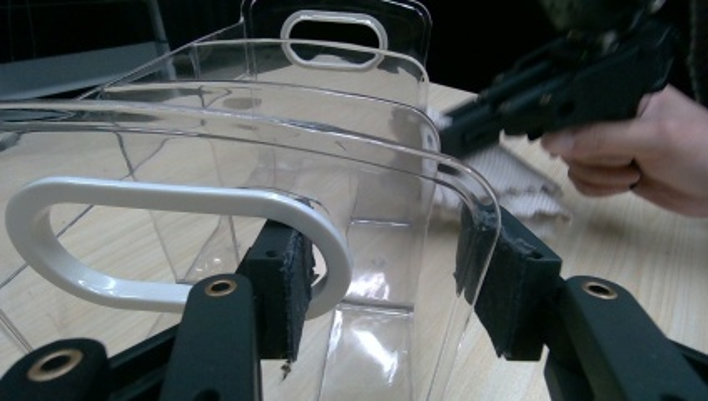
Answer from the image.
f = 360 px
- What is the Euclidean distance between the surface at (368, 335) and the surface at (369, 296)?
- About 1.1 inches.
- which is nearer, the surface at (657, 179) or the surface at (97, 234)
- The surface at (657, 179).
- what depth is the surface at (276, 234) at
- About 3.2 inches.
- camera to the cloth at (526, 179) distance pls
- About 8.9 inches.
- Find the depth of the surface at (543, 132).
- About 8.3 inches.
